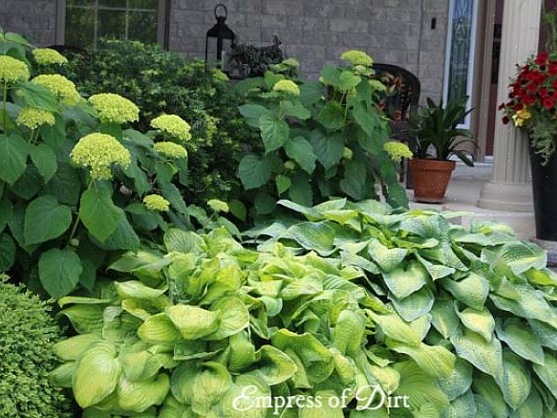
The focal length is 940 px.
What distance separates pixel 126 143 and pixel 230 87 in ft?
4.34

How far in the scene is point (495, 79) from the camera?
8.33 metres

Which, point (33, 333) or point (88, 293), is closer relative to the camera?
point (33, 333)

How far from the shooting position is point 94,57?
151 inches

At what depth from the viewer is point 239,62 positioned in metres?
6.46

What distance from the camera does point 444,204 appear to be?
5.12 m

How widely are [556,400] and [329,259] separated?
845mm

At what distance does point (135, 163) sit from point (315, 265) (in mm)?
673

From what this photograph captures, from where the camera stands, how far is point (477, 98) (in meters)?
8.41

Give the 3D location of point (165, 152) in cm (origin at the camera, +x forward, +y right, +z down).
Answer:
(283, -34, -17)

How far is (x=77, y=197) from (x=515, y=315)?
1424 millimetres

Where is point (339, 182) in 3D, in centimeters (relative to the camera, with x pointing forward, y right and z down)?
(374, 24, -11)

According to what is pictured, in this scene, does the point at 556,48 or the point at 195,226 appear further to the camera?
the point at 556,48

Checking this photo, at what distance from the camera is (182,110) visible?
355cm

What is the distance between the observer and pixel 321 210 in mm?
3405

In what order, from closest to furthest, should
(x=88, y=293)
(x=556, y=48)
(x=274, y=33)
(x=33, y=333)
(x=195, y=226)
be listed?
(x=33, y=333), (x=88, y=293), (x=195, y=226), (x=556, y=48), (x=274, y=33)

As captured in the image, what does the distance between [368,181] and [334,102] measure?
0.41 metres

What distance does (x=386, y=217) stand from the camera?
3315 mm

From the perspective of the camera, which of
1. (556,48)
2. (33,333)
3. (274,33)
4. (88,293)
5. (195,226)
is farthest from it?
(274,33)

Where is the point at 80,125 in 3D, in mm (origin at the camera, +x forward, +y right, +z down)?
(2797, -587, -247)

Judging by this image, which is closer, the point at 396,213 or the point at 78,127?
the point at 78,127

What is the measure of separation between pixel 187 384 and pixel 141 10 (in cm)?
606

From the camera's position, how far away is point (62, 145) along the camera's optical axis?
2644 millimetres
